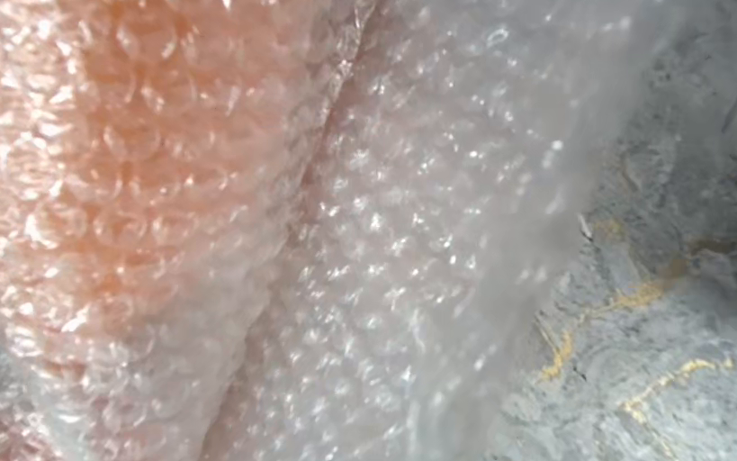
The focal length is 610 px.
Of pixel x=51, y=412 and pixel x=58, y=230, the one farther from the camera is pixel x=51, y=412.
The z-distance from the camera to pixel x=434, y=45 is 13.3 cm.
As far as I can tell, pixel x=699, y=430 is 12.9 cm from the camera.
In this image, the depth of pixel x=708, y=163 is roughly 11.9 cm.
The scene depth at pixel x=592, y=182 is 13.1 cm.
The distance of pixel x=58, y=230 from pixel x=708, y=163 is about 12.5 cm.
